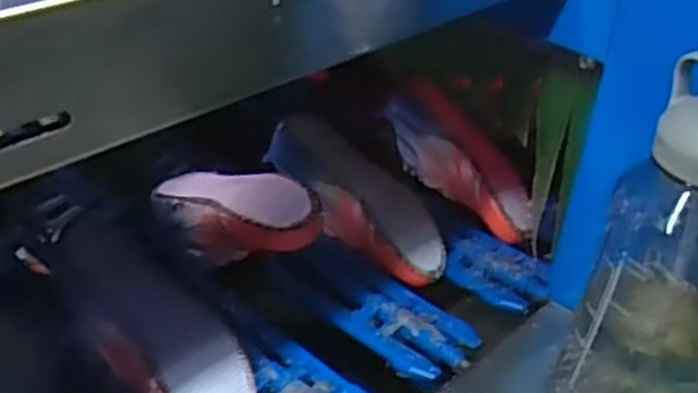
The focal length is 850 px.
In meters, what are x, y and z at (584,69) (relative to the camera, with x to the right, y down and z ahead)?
(0.208, -0.112, 0.747)

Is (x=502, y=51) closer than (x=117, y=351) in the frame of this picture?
No

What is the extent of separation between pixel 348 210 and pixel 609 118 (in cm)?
30.1

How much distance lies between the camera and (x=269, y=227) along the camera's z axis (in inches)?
29.45

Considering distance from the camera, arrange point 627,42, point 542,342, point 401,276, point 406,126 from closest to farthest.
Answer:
point 627,42 < point 542,342 < point 401,276 < point 406,126

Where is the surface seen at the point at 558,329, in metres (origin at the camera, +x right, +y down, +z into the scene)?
(0.192, 0.122, 0.777)

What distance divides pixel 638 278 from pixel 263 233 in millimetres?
322

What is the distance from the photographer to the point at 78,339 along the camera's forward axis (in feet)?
2.408

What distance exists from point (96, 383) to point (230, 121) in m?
0.454

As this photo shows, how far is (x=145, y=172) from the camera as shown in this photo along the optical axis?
107.4cm

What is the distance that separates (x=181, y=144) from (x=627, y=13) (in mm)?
607

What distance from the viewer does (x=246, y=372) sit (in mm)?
723

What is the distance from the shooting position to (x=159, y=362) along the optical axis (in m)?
0.691

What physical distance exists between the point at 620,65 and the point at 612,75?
11mm

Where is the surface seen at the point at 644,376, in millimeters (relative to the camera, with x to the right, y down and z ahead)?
(227, 138, 650)

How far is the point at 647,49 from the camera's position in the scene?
669 mm

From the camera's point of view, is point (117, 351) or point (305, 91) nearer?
point (117, 351)

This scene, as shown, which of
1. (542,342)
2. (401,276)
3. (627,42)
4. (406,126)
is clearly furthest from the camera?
(406,126)

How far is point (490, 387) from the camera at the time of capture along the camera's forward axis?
728 mm

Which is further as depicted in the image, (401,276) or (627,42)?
(401,276)

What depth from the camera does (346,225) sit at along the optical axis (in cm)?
89.9

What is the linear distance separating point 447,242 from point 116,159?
1.403 feet

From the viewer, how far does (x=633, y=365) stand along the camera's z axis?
0.644 meters
